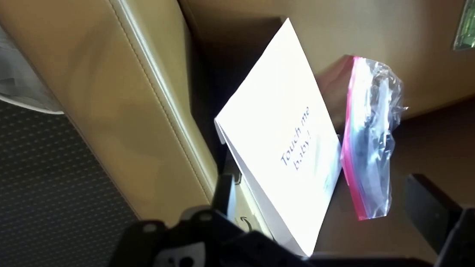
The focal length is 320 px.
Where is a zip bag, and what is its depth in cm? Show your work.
Location: (373, 142)
Endpoints: (367, 219), (379, 62)
Span in pixels = √((379 − 367)² + (219 − 62)²) = 157 px
Real span ≈ 25.7 cm
Distance from the camera = focal length × real span ÷ span in pixels = 320 × 25.7 ÷ 157 = 52.4 cm
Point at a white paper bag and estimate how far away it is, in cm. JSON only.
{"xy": [278, 125], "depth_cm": 43.1}
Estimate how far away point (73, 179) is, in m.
1.153
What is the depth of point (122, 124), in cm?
29.9
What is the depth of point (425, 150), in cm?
61.0
